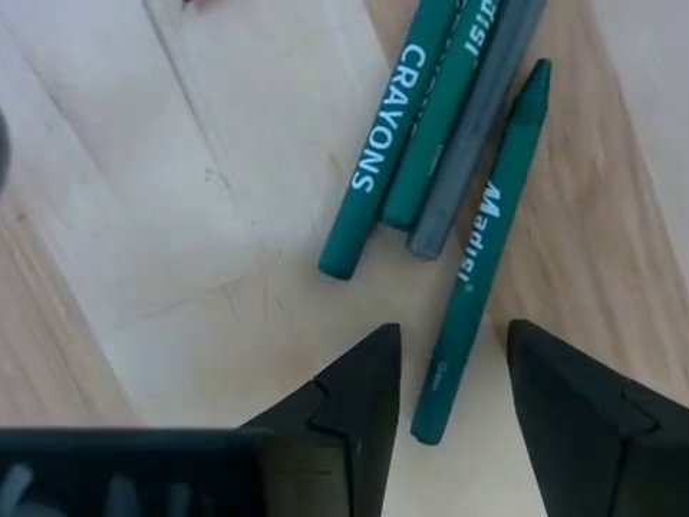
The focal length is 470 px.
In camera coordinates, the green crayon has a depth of 10.2 centimetres.
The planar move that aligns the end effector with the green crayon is 0.4 centimetres to the right and 1.9 centimetres up.
